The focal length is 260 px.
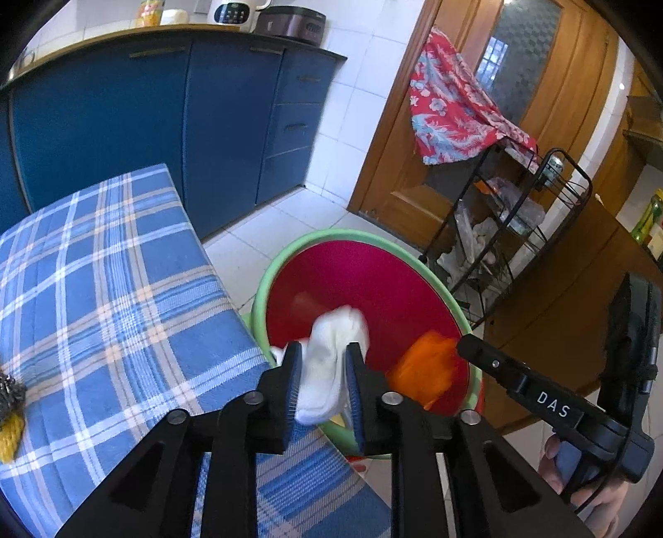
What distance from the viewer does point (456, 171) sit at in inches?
36.96

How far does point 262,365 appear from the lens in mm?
158

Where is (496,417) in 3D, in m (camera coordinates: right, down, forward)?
(0.550, 0.435, 0.602)

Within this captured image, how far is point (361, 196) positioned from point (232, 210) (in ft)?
2.15

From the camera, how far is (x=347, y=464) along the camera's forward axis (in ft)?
0.42

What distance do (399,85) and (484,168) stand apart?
50.8 centimetres

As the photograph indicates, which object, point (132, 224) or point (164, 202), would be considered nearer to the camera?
point (132, 224)

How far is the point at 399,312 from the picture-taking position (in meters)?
0.35

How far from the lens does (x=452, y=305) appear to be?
11.40 inches

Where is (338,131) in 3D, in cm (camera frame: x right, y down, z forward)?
(6.3, -74.5, 110.3)

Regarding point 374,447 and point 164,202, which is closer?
point 374,447

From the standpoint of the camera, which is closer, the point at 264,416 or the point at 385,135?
the point at 264,416

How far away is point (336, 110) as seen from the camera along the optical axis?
1034 millimetres

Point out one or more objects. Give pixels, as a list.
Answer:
- yellow sponge (10, 440)
- crumpled white cloth (331, 364)
- blue plaid cloth (104, 289)

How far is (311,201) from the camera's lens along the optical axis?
4.320ft

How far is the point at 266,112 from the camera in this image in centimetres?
76.7

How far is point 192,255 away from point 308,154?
1.20 m

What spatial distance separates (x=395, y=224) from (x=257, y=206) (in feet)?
2.28
